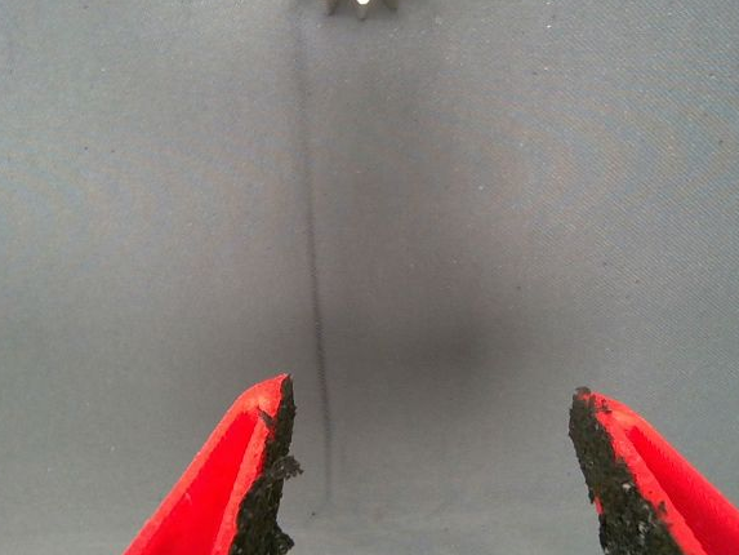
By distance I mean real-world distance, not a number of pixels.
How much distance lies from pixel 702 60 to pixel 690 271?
78mm

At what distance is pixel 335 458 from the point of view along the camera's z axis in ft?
0.711

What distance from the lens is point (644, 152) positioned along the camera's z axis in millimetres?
177

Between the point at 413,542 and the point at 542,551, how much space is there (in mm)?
64

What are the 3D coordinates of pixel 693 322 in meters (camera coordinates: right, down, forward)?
(0.133, 0.018, 0.201)

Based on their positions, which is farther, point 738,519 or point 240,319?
point 240,319

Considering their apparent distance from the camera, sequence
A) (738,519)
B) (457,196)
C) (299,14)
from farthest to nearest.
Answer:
(457,196)
(299,14)
(738,519)

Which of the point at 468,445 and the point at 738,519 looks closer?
the point at 738,519

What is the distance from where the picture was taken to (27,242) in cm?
18.1

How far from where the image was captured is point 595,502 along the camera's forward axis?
0.286 ft

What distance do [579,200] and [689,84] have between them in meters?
0.052

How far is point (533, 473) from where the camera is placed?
22.3 cm

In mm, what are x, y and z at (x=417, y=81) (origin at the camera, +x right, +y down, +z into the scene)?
(16, -64, 166)

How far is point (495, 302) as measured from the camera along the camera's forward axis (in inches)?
7.65

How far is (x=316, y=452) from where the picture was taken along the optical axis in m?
0.215

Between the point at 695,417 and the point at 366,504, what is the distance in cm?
15.2

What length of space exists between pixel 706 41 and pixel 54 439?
0.941 feet

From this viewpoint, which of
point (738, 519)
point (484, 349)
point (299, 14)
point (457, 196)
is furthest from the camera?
point (484, 349)

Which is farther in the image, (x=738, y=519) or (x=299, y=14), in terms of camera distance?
(x=299, y=14)

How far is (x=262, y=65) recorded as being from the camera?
162 millimetres

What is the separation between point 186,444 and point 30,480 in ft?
0.229

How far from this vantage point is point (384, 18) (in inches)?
6.26

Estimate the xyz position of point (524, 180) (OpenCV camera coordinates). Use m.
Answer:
(0.055, -0.035, 0.178)
